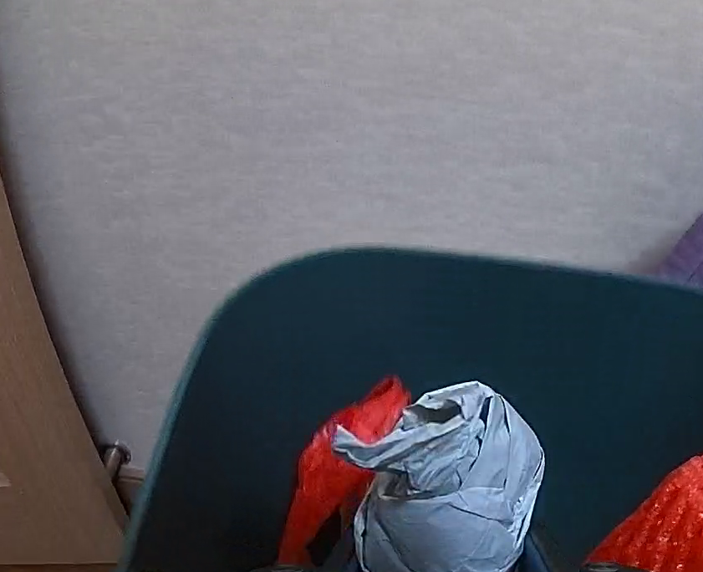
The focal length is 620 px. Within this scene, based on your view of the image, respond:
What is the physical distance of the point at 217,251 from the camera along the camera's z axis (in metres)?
0.579

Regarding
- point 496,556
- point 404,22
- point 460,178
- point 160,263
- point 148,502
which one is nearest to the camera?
point 496,556

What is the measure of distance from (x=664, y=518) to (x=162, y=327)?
58.9 cm

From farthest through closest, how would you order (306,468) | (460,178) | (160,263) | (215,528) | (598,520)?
(160,263) → (460,178) → (598,520) → (306,468) → (215,528)

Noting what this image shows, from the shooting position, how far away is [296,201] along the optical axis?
539 millimetres

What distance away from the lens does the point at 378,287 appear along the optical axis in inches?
9.01

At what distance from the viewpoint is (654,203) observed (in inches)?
19.22

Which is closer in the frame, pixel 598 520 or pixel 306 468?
pixel 306 468

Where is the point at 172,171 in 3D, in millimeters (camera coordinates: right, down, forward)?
(-157, -103, 531)

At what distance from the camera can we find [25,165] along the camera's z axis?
532 millimetres

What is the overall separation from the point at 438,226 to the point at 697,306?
330 millimetres

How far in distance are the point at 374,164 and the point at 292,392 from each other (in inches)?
12.36

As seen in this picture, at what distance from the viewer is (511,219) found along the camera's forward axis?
52.2cm

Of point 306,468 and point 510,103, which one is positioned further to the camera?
point 510,103

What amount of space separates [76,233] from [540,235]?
435 mm

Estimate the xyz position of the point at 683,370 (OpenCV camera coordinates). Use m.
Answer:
(0.136, 0.032, 0.231)

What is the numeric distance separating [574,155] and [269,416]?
1.197ft

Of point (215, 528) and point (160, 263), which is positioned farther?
point (160, 263)

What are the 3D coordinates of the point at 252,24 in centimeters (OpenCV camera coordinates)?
(-8.0, -19.9, 44.6)

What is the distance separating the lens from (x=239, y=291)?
0.655ft

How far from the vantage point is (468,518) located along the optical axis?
11.2cm

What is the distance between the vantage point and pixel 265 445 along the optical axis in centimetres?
21.5
